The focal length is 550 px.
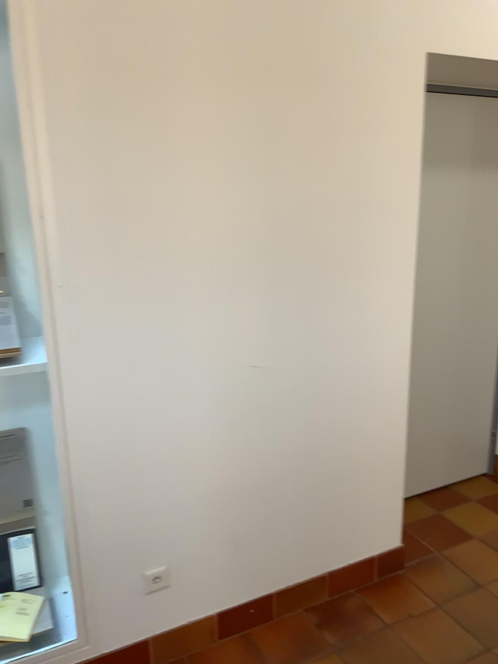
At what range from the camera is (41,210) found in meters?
1.51

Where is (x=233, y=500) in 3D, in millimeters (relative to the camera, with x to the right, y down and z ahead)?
(-53, 641, 2006)

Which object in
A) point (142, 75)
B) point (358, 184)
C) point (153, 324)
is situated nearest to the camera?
point (142, 75)

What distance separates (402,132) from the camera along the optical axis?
2020mm

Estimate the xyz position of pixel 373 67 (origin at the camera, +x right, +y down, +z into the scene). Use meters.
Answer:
(0.44, -0.89, 1.91)

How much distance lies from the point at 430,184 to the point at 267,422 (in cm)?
152

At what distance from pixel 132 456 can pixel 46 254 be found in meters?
0.70

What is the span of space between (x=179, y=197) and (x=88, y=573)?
1243 mm

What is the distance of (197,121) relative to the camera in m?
1.67

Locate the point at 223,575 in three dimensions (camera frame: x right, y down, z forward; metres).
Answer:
(-0.09, 0.94, 2.06)

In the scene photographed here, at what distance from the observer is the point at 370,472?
2.29m

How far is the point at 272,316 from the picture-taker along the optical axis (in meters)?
1.93

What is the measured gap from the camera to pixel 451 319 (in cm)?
290

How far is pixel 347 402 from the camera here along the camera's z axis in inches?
85.1

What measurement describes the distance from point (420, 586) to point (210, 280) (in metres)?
1.59

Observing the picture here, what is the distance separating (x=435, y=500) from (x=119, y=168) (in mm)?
2413

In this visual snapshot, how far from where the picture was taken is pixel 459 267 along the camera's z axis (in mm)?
2832

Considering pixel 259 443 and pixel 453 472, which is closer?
pixel 259 443

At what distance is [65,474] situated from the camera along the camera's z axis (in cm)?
170

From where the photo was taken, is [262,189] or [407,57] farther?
[407,57]

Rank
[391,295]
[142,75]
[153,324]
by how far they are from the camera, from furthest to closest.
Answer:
[391,295] → [153,324] → [142,75]

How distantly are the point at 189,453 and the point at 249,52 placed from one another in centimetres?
131

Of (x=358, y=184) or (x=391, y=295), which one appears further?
(x=391, y=295)
